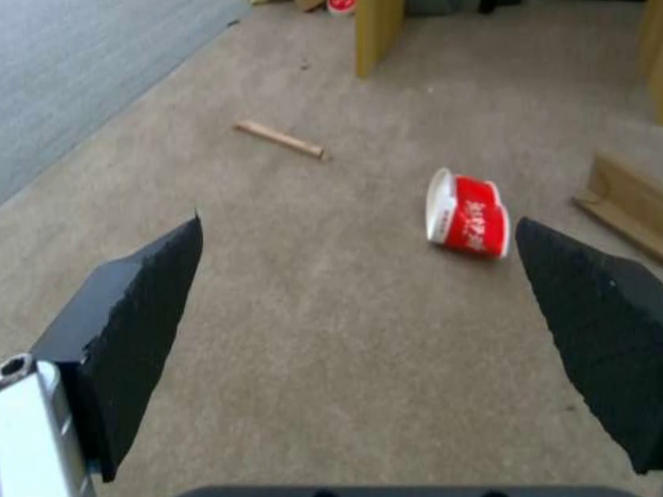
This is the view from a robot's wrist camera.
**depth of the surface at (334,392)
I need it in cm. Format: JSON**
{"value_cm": 50.6}

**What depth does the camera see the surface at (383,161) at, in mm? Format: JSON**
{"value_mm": 797}

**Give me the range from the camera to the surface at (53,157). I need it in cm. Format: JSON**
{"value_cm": 91.6}

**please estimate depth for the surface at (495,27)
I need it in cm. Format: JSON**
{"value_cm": 117.2}

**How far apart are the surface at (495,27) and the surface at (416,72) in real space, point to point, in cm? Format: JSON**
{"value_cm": 34.8}

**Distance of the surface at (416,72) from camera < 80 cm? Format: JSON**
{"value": false}

